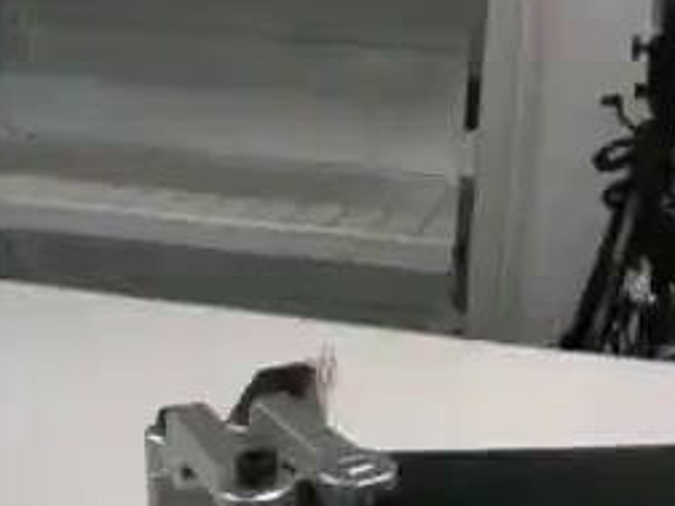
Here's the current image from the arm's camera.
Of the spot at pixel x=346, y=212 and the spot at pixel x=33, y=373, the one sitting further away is the spot at pixel x=346, y=212.
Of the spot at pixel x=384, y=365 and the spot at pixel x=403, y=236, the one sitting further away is the spot at pixel x=403, y=236.
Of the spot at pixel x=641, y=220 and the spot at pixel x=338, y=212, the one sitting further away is the spot at pixel x=338, y=212.
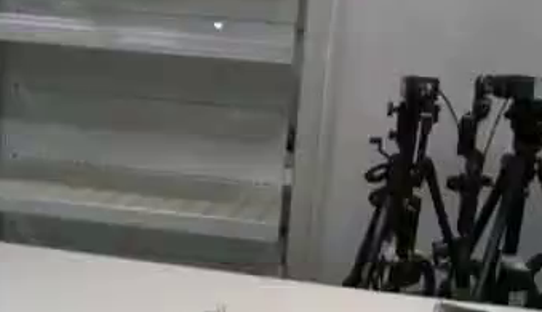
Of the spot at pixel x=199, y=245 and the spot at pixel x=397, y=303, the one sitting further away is the spot at pixel x=199, y=245.
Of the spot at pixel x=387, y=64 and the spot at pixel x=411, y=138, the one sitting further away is the spot at pixel x=387, y=64.
